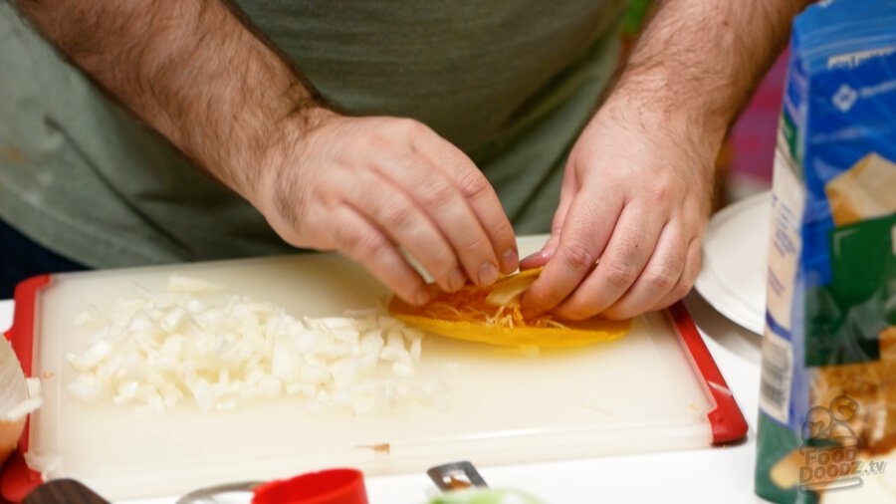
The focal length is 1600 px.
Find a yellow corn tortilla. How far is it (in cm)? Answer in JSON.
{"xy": [511, 322], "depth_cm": 93.1}
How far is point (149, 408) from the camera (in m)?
0.896
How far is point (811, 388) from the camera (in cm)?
73.9
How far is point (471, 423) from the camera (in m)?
0.879
